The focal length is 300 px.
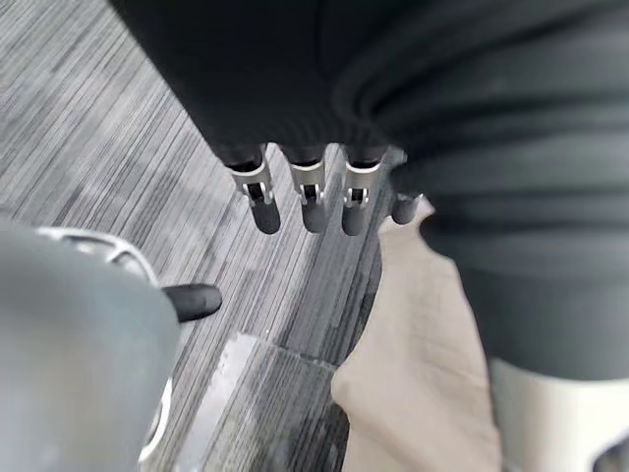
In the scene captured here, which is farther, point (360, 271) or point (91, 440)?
point (360, 271)

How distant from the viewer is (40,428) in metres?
0.093

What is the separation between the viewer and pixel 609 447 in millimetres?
91

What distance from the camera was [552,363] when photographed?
0.209 ft

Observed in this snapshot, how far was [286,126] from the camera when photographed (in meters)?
0.087

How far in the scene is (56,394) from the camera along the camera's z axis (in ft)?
0.322

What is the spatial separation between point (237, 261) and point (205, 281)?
0.210ft

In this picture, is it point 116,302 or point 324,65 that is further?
point 116,302

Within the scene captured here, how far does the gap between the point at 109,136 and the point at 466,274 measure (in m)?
0.628

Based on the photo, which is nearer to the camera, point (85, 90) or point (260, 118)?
point (260, 118)

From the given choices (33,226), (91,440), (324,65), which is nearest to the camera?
(324,65)

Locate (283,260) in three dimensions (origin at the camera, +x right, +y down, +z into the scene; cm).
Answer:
(-7.6, 2.8, 57.2)

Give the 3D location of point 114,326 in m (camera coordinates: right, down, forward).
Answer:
(-0.085, 0.033, 0.122)

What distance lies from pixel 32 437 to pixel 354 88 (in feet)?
0.448

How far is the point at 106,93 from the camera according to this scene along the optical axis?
52.7 centimetres

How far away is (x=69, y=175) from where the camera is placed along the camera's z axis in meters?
0.480

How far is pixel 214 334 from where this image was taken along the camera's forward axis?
0.512 m

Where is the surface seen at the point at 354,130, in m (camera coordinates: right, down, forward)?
(0.009, -0.033, 0.085)

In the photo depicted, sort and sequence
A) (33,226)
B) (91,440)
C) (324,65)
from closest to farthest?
1. (324,65)
2. (91,440)
3. (33,226)

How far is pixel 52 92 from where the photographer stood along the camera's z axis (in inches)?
19.59

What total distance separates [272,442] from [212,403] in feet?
0.408

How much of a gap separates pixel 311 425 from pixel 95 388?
504 mm

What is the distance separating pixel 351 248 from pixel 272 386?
0.986 feet
